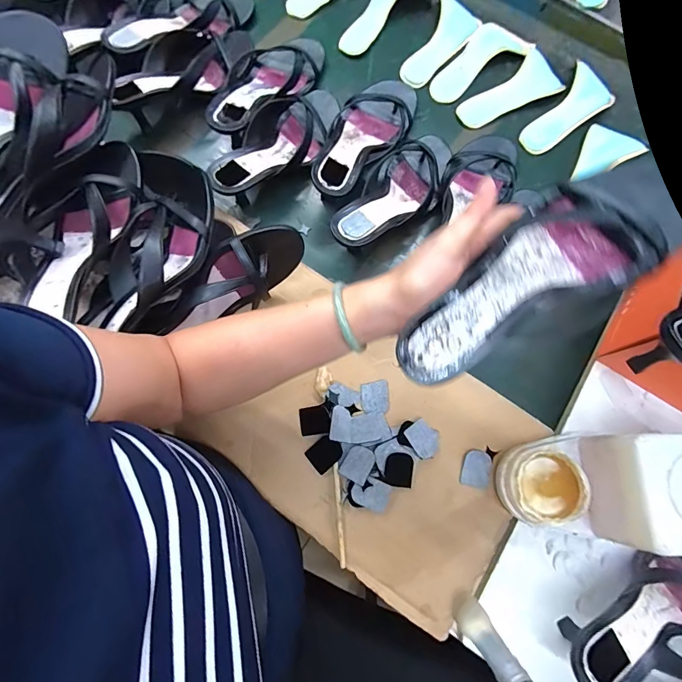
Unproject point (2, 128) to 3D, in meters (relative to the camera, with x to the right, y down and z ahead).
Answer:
(-0.331, -0.207, 0.385)

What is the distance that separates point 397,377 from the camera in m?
0.455

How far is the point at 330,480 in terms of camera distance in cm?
43.2

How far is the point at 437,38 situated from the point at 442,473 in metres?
0.665

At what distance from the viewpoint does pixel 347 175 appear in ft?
1.621

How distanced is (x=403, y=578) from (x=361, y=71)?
0.705 m

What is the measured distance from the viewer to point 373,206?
0.499 meters

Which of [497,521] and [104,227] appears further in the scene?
[497,521]

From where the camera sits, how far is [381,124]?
57.4cm

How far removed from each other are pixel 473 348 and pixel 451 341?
17mm

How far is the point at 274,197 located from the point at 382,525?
43.3cm

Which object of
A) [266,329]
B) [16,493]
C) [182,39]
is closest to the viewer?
[16,493]

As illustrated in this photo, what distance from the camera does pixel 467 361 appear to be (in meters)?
0.295

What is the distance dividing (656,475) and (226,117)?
60.2 centimetres

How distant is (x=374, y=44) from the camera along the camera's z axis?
0.628 m

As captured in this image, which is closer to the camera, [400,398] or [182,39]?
[400,398]

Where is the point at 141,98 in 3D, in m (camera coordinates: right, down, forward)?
(-0.253, -0.308, 0.501)

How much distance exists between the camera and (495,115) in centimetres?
59.8

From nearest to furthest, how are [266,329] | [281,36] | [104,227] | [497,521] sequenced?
1. [266,329]
2. [104,227]
3. [497,521]
4. [281,36]

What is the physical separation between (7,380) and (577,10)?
2.986ft

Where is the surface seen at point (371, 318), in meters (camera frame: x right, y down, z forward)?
(0.023, -0.018, 0.303)

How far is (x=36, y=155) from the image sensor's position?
13.95 inches

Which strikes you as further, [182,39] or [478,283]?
[182,39]
